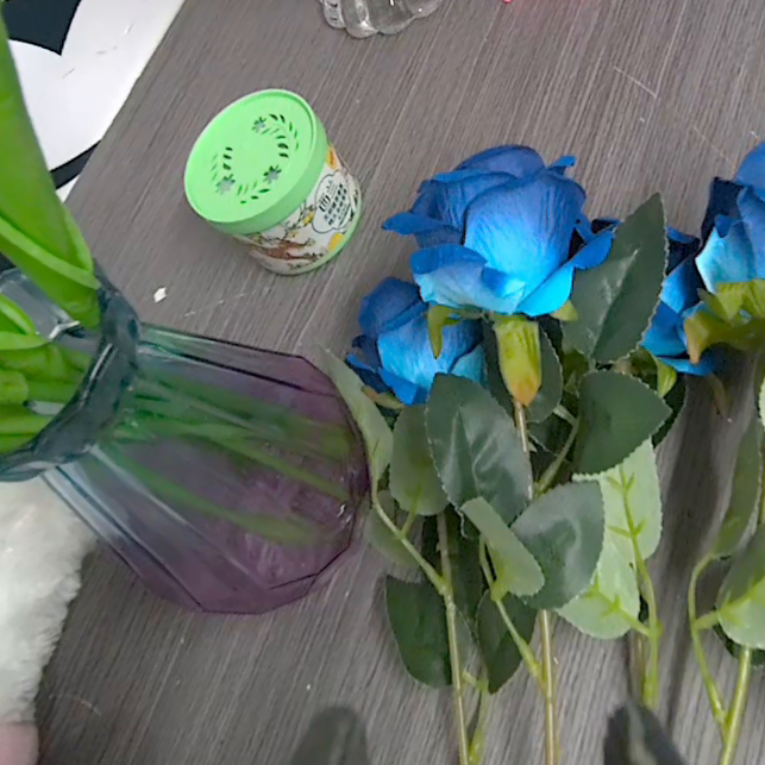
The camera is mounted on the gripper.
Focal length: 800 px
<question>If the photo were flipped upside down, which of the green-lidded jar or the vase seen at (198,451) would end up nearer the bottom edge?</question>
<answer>the green-lidded jar</answer>
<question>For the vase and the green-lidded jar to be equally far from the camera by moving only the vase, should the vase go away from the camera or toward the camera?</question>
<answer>away from the camera</answer>
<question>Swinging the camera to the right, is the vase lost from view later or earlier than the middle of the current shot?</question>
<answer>earlier</answer>
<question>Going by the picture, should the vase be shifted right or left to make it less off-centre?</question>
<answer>right</answer>
